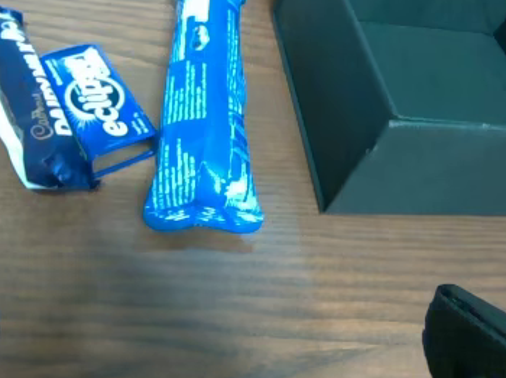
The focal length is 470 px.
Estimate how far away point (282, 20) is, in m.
0.346
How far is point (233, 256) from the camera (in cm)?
23.5
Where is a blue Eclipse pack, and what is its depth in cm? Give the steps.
Location: (109, 121)
Endpoints: (66, 114), (123, 84)
Size in the image = √((123 - 66)² + (114 - 84)²) = 64 px
Actual size ≈ 3.6 cm
Distance = focal length × actual size / size in the image = 470 × 3.6 / 64 = 26.4 cm
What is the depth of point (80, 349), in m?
0.196
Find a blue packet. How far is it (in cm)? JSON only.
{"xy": [201, 192], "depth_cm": 22.1}
